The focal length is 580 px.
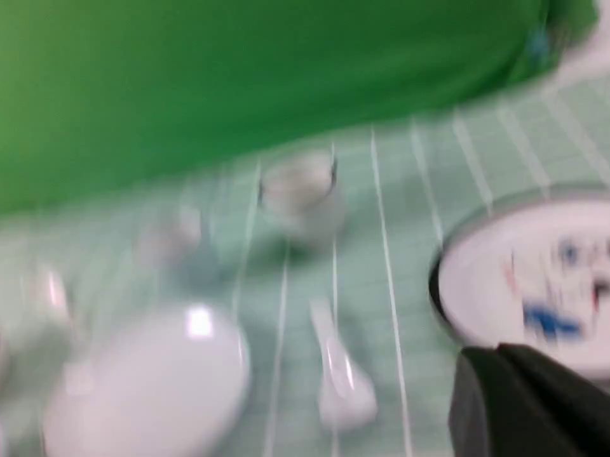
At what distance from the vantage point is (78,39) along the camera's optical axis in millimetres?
661

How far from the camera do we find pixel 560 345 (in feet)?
1.233

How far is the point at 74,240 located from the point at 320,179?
382 millimetres

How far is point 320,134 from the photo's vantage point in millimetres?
706

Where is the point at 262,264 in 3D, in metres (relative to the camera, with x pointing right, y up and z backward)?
(-0.042, -0.035, -0.559)

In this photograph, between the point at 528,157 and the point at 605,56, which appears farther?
the point at 605,56

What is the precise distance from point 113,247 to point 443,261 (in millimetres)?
411

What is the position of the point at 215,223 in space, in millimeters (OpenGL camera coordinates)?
(-102, 5, -650)

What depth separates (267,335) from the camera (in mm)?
480

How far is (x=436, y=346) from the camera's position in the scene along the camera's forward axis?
0.413 meters

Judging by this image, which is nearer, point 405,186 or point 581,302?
point 581,302

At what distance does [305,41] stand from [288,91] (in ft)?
0.196

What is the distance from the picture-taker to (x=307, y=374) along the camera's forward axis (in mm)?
432

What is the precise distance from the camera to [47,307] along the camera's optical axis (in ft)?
2.014

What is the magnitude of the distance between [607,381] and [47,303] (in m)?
0.530

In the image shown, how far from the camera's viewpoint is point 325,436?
0.386 m

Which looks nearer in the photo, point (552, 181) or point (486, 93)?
point (552, 181)
